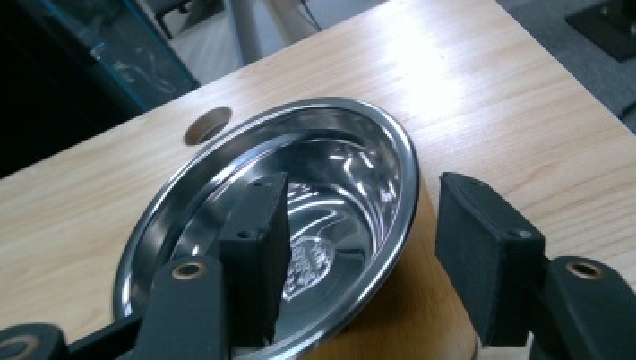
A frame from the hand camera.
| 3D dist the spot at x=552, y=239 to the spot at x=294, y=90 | 226 millimetres. |
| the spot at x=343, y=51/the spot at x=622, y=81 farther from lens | The spot at x=622, y=81. |
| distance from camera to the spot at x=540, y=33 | 1292 millimetres. |
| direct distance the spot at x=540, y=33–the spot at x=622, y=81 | 362 millimetres. |
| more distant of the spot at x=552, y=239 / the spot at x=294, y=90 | The spot at x=294, y=90. |
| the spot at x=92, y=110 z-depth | 1257 millimetres. |
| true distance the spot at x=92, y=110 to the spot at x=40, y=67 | 175 millimetres. |
